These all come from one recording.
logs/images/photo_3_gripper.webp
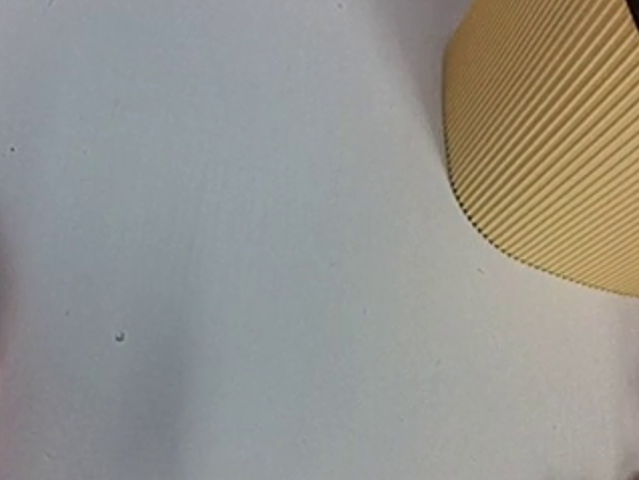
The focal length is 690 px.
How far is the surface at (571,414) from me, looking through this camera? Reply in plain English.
The estimated depth of the surface at (571,414) from the camera is 35.8 cm.
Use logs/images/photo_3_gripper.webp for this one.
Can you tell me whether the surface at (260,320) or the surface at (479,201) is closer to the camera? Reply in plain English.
Between the surface at (260,320) and the surface at (479,201), the one that comes first in depth is the surface at (260,320).
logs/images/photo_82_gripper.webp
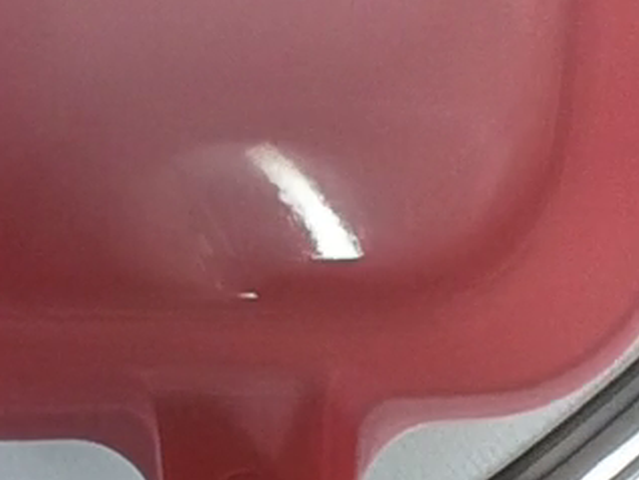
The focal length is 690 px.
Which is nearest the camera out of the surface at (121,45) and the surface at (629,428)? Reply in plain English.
Between the surface at (121,45) and the surface at (629,428), the one closer to the camera is the surface at (121,45).
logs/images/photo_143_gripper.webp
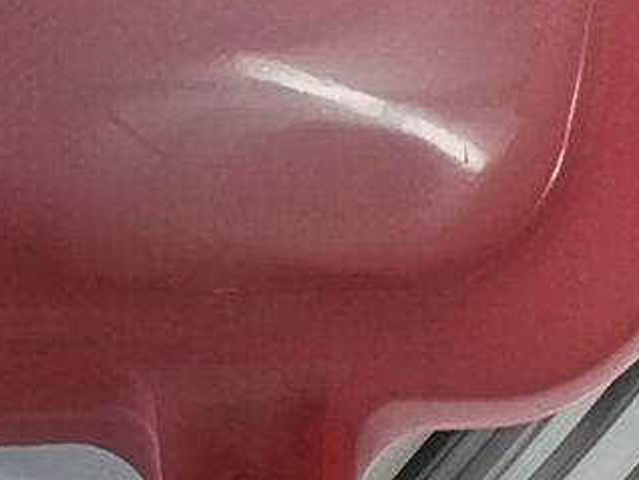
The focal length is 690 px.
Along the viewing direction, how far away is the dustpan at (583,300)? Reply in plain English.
The dustpan at (583,300) is at a depth of 9.2 cm.
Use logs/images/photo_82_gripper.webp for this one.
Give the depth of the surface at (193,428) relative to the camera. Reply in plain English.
The distance from the camera to the surface at (193,428) comes out to 7.6 cm.
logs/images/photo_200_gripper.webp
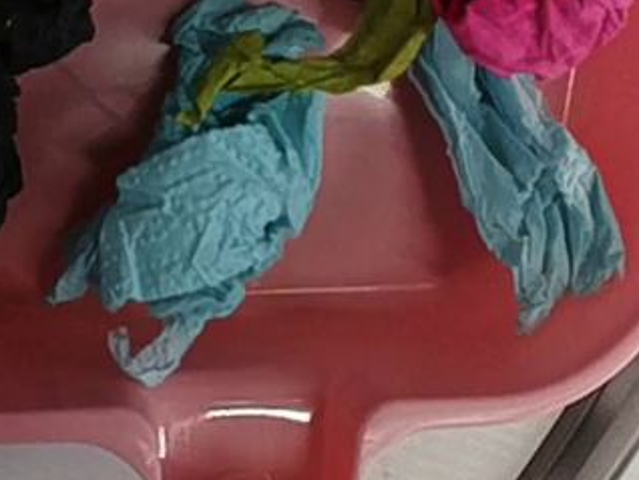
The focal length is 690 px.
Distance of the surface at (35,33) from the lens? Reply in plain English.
In this image, the depth of the surface at (35,33) is roughly 6.9 cm.
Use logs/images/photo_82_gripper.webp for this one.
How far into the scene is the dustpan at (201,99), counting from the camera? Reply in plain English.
Relative to the camera, the dustpan at (201,99) sits at a depth of 11.2 cm.
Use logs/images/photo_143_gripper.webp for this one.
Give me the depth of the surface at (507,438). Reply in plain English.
From the lens, the surface at (507,438) is about 14.7 cm away.
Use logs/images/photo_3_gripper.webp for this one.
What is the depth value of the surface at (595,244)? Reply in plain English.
The distance between the lens and the surface at (595,244) is 35.8 cm.
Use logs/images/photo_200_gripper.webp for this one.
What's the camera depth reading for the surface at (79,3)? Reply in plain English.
From where the picture was taken, the surface at (79,3) is about 7.1 cm away.
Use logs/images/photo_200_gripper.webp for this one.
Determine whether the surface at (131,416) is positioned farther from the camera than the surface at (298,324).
no
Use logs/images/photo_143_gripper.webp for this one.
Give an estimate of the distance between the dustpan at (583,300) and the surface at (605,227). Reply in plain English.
The dustpan at (583,300) and the surface at (605,227) sit about 1.2 cm from each other.
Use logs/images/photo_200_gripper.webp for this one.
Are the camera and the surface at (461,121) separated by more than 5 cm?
yes
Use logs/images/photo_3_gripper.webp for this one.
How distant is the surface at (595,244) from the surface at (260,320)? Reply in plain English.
Measured in 3D, the distance from the surface at (260,320) to the surface at (595,244) is 18.8 cm.
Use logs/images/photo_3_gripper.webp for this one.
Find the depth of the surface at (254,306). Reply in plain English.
The surface at (254,306) has a depth from the camera of 32.3 cm.
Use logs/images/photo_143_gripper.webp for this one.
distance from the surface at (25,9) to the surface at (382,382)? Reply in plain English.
The actual distance between the surface at (25,9) and the surface at (382,382) is close to 7.1 cm.
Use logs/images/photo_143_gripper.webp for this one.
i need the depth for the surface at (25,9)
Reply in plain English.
The estimated depth of the surface at (25,9) from the camera is 8.8 cm.
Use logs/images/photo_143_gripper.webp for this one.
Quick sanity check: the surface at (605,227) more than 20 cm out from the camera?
no
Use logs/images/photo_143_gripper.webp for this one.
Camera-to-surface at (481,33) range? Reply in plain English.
The z-distance from the camera to the surface at (481,33) is 10.0 cm.
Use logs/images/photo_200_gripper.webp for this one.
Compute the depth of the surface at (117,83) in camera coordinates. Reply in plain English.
Measured from the camera, the surface at (117,83) is 8.9 cm away.
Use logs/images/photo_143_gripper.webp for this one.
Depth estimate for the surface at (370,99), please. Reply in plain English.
From where the picture was taken, the surface at (370,99) is about 10.0 cm away.
